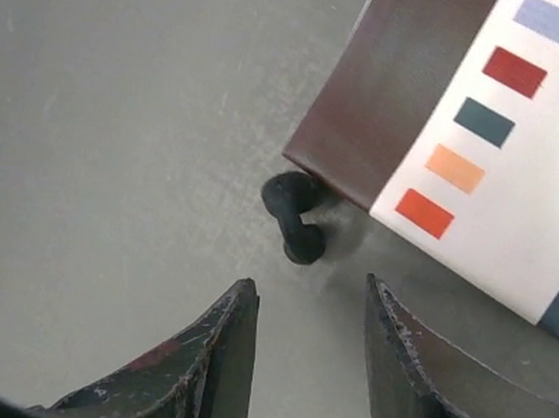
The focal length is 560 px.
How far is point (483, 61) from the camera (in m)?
0.140
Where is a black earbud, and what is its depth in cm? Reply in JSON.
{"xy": [294, 193], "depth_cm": 15.5}
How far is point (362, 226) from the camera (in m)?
0.158
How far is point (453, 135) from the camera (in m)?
0.144
